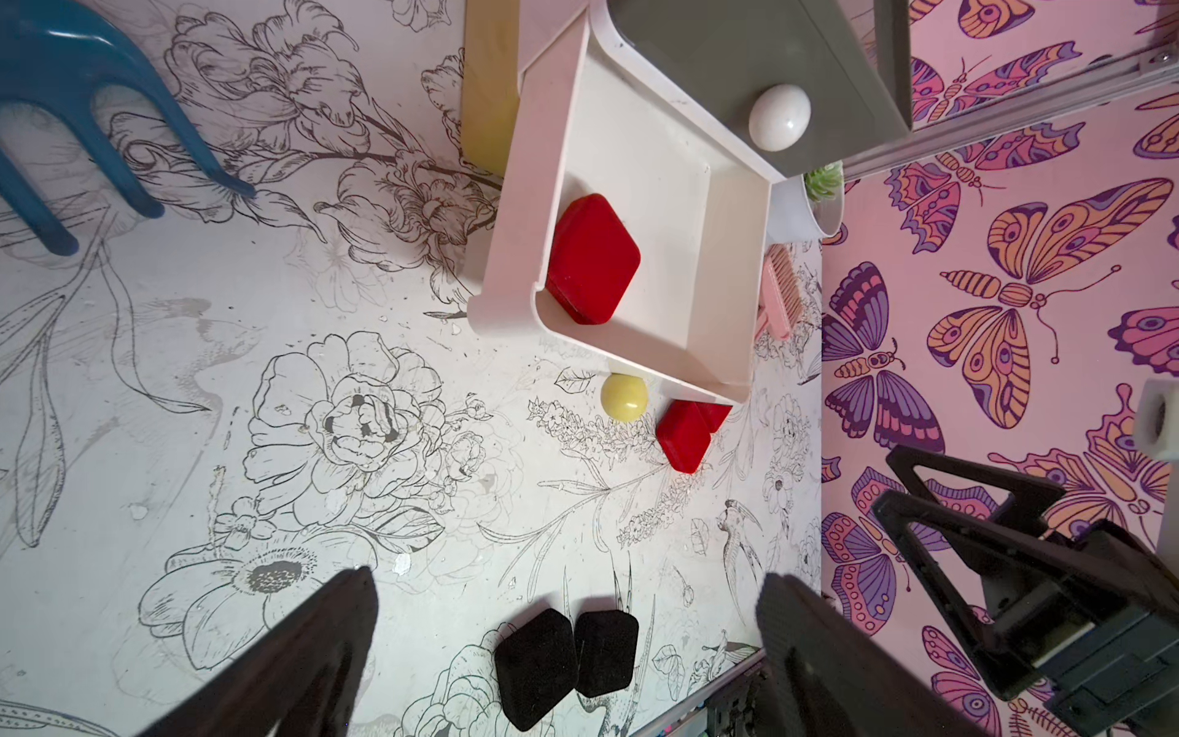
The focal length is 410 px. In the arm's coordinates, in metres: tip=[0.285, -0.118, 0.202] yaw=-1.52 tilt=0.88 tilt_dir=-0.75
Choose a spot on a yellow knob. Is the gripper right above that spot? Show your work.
Yellow knob: pixel (624, 390)
Spot straight below the gripper: (351, 479)
Error right in the image ≈ 0.118 m
Error up in the image ≈ 0.049 m
Image right, in the arm's axes = (cos(yaw), sin(yaw)) = (cos(-1.52), sin(-1.52)) = (0.051, -0.999)
Image up, in the arm's axes = (-sin(yaw), cos(yaw)) = (0.999, 0.051)
Move = error right × image right + error up × image up = 0.118 × (0.051, -0.999) + 0.049 × (0.999, 0.051) = (0.055, -0.115) m
Target = tip + move = (0.285, -0.118) + (0.055, -0.115) = (0.340, -0.233) m
Length of the move = √(0.055² + (-0.115)²) = 0.127 m
Lined up (within 0.02 m)? 0.127 ≥ 0.02, so no
